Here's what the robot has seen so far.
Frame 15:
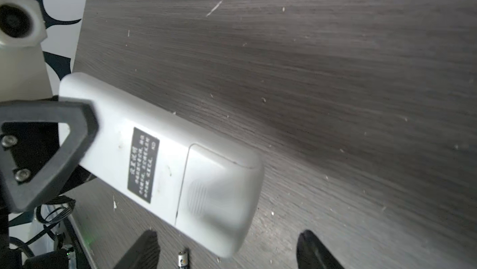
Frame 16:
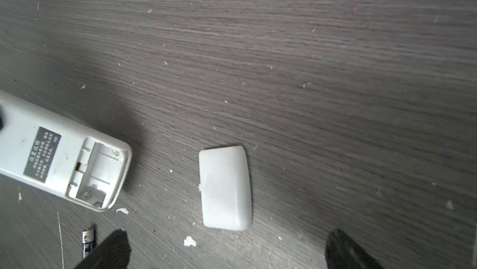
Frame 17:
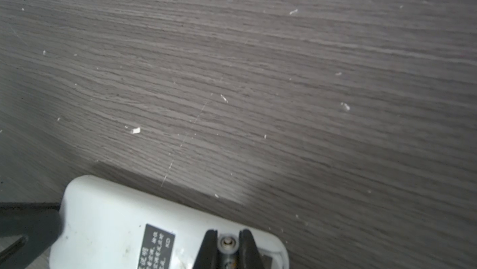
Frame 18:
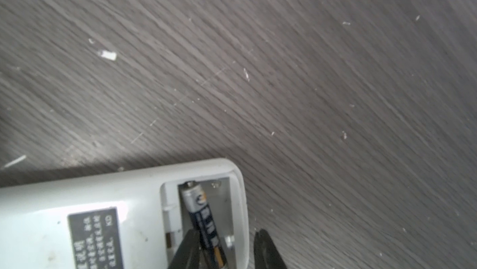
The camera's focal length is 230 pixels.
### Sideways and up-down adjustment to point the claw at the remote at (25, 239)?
7.5 cm left; 1.0 cm up

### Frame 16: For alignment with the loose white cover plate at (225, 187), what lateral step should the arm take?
0.1 cm left

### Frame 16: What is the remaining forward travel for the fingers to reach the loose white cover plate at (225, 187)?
about 5.0 cm

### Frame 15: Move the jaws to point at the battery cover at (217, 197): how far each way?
0.4 cm left; 0.9 cm up

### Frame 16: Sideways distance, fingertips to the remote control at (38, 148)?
14.1 cm left

